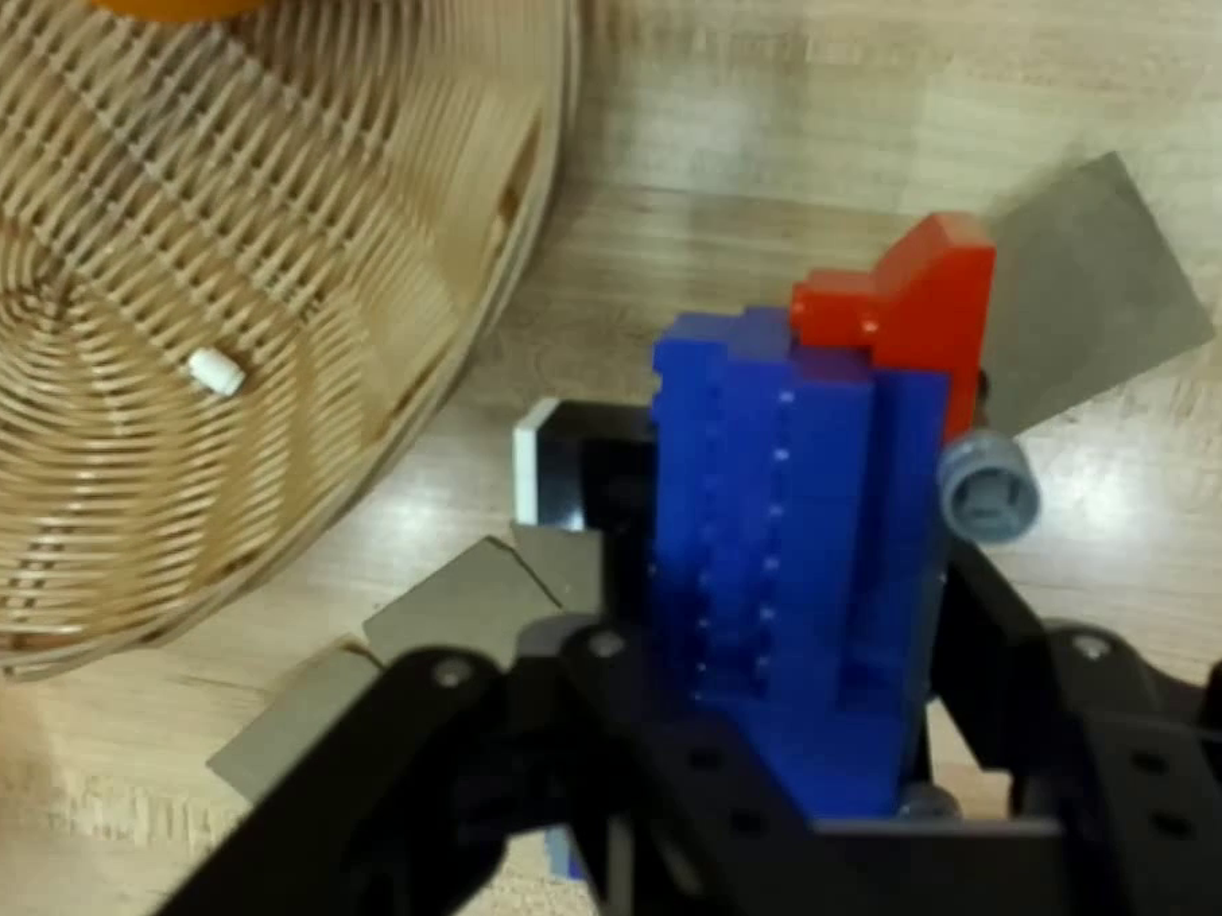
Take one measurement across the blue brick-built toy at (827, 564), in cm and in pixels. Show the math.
True size ≈ 3.9 cm
Endpoints: (652, 559), (941, 568)
Apparent size = √((941 - 652)² + (568 - 559)²) = 289 px
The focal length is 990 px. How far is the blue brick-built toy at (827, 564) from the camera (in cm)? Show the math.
Depth = focal length · true size / apparent size = 990 · 3.9 / 289 = 13.4 cm
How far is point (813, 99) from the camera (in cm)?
19.5
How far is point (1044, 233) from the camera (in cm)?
19.8
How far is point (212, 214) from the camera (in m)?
0.21
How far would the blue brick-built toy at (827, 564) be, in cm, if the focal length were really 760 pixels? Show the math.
Depth = focal length · true size / apparent size = 760 · 3.9 / 289 = 10.3 cm
